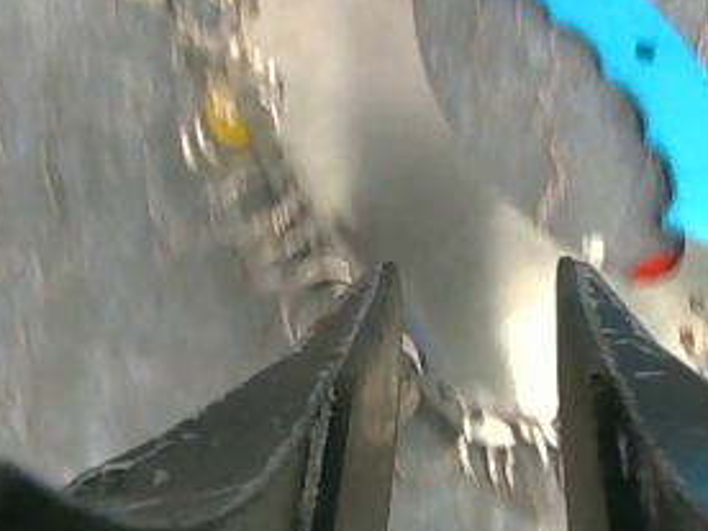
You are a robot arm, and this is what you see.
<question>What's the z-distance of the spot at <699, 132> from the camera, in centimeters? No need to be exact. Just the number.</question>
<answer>27</answer>
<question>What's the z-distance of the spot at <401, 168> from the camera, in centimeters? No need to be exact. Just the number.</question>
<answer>27</answer>
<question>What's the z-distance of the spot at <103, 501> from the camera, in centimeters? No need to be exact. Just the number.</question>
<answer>8</answer>
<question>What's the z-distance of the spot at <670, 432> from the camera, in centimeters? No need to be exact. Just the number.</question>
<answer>9</answer>
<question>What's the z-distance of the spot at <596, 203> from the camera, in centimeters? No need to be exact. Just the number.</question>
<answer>27</answer>
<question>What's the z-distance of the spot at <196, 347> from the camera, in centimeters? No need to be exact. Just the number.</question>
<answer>26</answer>
